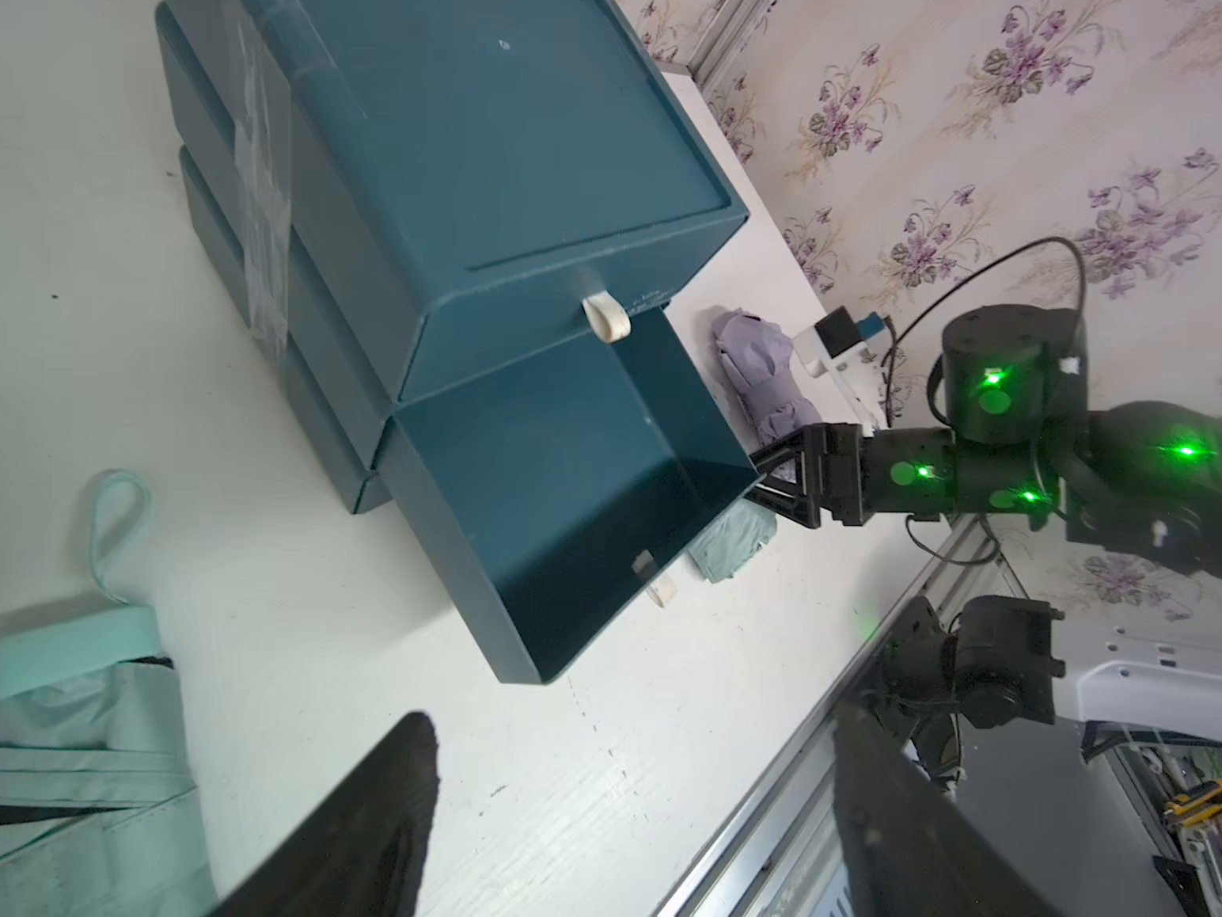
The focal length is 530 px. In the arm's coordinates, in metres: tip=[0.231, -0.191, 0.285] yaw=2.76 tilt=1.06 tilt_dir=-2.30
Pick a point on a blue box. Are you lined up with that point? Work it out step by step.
Blue box: pixel (510, 179)
Spot straight below the gripper: (388, 742)
Error right in the picture ≈ -0.029 m, after correcting for the viewing angle (in raw pixels, the point is right of the landing spot)
Error up in the picture ≈ 0.178 m
Picture right, in the arm's axes = (cos(yaw), sin(yaw)) = (cos(2.76), sin(2.76)) = (-0.928, 0.372)
Picture up, in the arm's axes = (-sin(yaw), cos(yaw)) = (-0.372, -0.928)
Move = error right × picture right + error up × picture up = -0.029 × (-0.928, 0.372) + 0.178 × (-0.372, -0.928) = (-0.039, -0.176) m
New position = tip + move = (0.231, -0.191) + (-0.039, -0.176) = (0.192, -0.367) m
Length of the move = √((-0.039)² + (-0.176)²) = 0.180 m
Lined up (within 0.02 m)? 0.180 ≥ 0.02, so no
